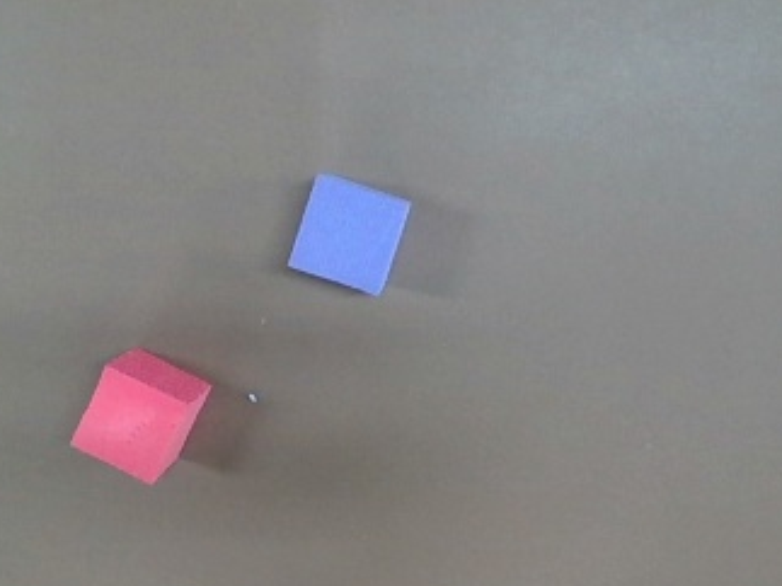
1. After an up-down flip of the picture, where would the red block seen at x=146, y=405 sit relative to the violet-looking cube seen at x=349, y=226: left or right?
left
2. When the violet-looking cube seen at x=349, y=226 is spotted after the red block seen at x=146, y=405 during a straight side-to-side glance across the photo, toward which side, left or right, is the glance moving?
right
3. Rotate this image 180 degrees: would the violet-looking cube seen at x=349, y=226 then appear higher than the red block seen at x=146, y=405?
no
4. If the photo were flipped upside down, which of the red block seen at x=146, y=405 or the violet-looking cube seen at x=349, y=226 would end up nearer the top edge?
the red block
